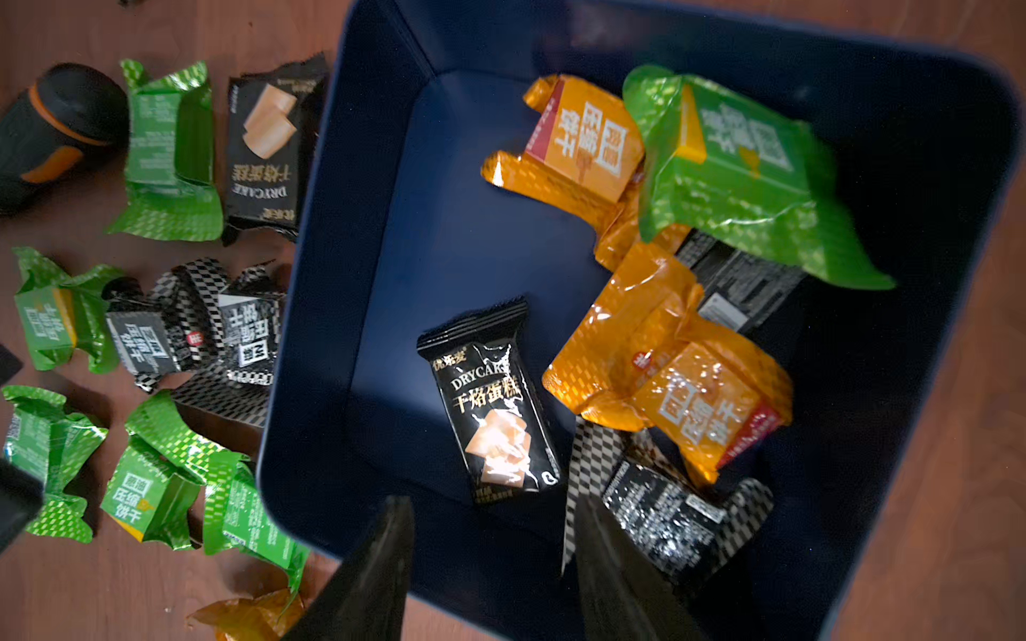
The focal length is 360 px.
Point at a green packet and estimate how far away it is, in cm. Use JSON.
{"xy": [739, 167], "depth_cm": 10.7}
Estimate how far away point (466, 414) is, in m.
0.160
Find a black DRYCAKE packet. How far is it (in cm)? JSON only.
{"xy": [493, 408], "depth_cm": 15.8}
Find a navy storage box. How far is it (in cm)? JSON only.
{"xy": [422, 245], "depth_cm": 17.1}
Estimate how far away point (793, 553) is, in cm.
12.0
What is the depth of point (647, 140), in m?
0.127
